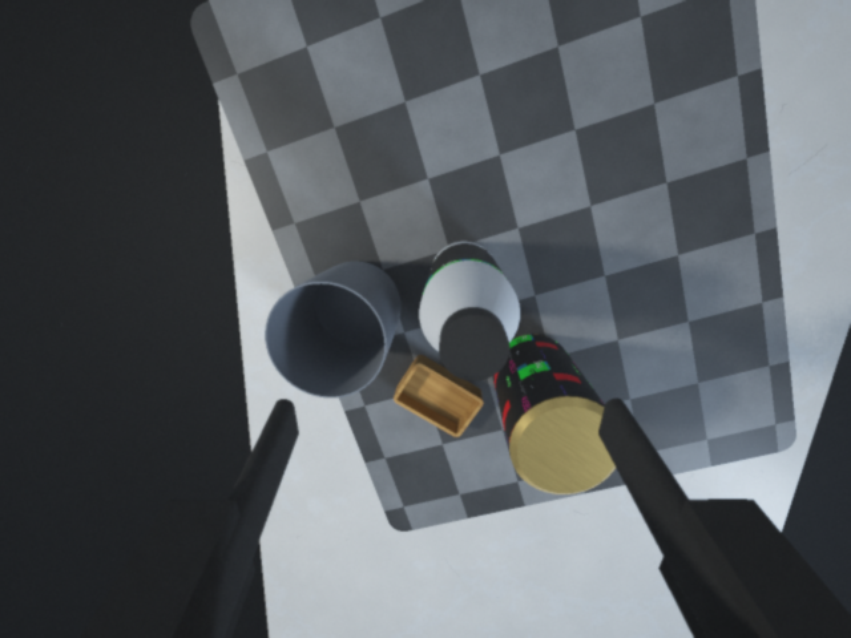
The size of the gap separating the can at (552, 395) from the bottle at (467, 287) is 4.0 cm.
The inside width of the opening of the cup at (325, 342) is 7.5 cm.
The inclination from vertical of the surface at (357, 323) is 90°.
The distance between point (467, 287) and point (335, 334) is 18.7 cm.
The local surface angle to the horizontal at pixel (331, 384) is 90°.
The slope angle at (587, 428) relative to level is 0°.
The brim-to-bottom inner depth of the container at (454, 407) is 1.8 cm.
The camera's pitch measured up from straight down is 17°.
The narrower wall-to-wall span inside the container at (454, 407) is 3.6 cm.
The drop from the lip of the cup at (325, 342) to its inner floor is 9.2 cm.
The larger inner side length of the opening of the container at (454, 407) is 6.1 cm.
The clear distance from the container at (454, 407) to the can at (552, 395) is 1.3 cm.
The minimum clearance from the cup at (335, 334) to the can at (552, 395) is 8.6 cm.
